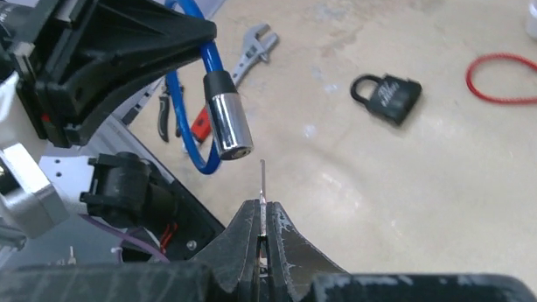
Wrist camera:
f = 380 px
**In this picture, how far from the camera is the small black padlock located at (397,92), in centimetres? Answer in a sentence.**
The small black padlock located at (397,92) sits 46.6 centimetres from the camera.

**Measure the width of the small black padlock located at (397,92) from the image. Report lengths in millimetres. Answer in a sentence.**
The small black padlock located at (397,92) is roughly 52 millimetres across.

